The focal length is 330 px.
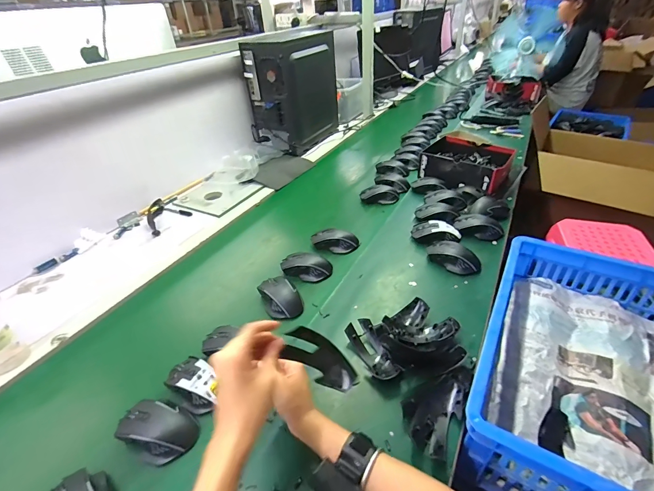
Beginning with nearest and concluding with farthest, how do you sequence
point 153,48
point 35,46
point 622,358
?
point 622,358
point 35,46
point 153,48

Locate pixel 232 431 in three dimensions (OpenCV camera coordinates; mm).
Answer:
(-92, 181, 332)

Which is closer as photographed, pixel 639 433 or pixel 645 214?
pixel 639 433

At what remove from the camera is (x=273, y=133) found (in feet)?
3.992

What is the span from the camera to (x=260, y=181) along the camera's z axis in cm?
111.7

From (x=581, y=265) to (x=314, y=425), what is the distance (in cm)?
62.3

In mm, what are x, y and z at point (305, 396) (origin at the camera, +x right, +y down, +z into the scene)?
(-28, 206, 458)

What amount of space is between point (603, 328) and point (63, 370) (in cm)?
100.6

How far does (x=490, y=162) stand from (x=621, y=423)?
0.780m

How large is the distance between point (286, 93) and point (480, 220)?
76.8 cm

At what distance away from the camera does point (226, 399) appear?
344 millimetres

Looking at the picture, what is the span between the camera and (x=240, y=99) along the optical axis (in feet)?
3.922

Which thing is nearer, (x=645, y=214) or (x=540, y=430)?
(x=540, y=430)

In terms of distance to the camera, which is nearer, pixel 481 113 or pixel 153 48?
pixel 153 48

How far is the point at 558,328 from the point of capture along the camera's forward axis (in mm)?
642

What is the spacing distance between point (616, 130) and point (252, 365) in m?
2.353

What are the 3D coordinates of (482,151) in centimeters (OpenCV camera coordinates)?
(50.9, -30.8, 106.3)

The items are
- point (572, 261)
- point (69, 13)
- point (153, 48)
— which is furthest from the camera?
point (153, 48)

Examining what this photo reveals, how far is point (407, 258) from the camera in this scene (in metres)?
0.769

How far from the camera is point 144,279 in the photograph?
2.661 ft

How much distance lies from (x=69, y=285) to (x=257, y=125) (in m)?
0.799

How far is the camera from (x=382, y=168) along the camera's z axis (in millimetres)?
1148

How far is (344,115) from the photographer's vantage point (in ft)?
5.241
